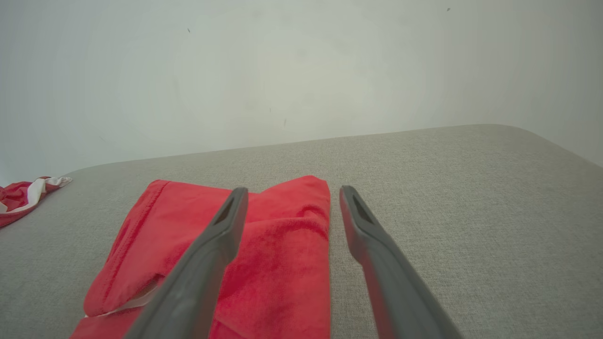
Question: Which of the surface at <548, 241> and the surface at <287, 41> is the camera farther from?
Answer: the surface at <287, 41>

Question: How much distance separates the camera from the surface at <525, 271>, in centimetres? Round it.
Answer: 17 centimeters

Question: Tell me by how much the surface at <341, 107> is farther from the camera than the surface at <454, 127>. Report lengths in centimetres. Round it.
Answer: 14 centimeters

